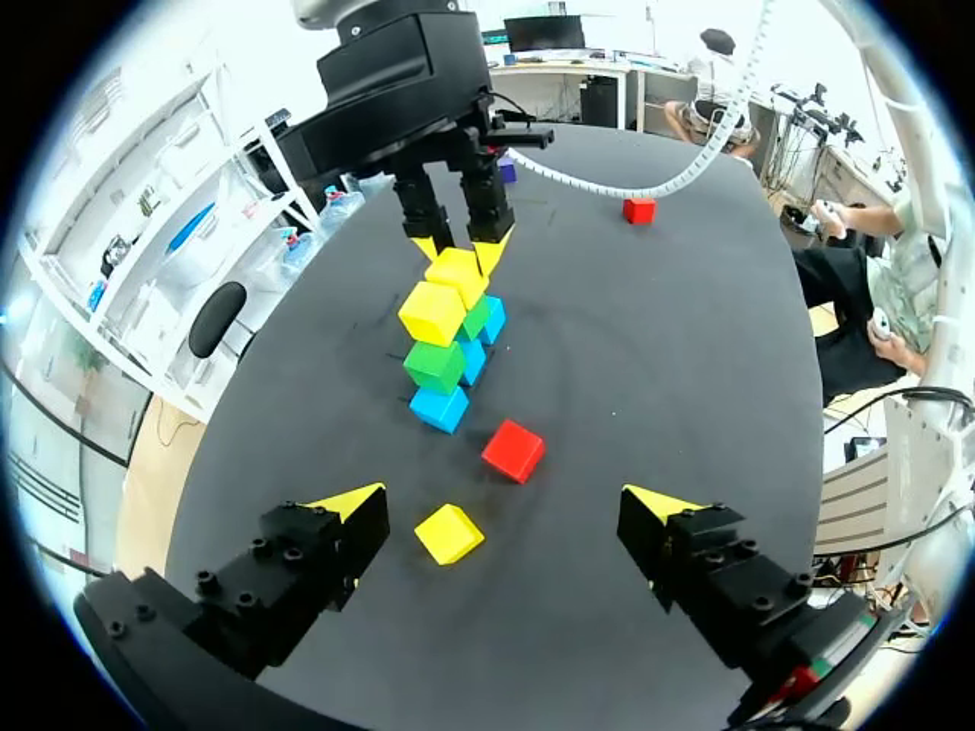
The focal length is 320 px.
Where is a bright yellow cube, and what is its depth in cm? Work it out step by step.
Position in the image: (454, 270)
Edge pixels: (437, 256), (483, 290)
Size in the image = √((483 − 437)² + (290 − 256)²) = 57 px
True size ≈ 4.1 cm
Distance = focal length × true size ÷ size in the image = 320 × 4.1 ÷ 57 = 23.0 cm
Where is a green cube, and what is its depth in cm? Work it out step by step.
Position in the image: (434, 366)
Edge pixels: (404, 366), (462, 369)
Size in the image = √((462 − 404)² + (369 − 366)²) = 58 px
True size ≈ 4.1 cm
Distance = focal length × true size ÷ size in the image = 320 × 4.1 ÷ 58 = 22.6 cm
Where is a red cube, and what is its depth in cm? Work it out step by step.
Position in the image: (512, 450)
Edge pixels: (493, 437), (536, 464)
Size in the image = √((536 − 493)² + (464 − 437)²) = 51 px
True size ≈ 3.3 cm
Distance = focal length × true size ÷ size in the image = 320 × 3.3 ÷ 51 = 20.7 cm
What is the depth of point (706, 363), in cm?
24.0
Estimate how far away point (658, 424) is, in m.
0.22
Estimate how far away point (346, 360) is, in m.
0.30
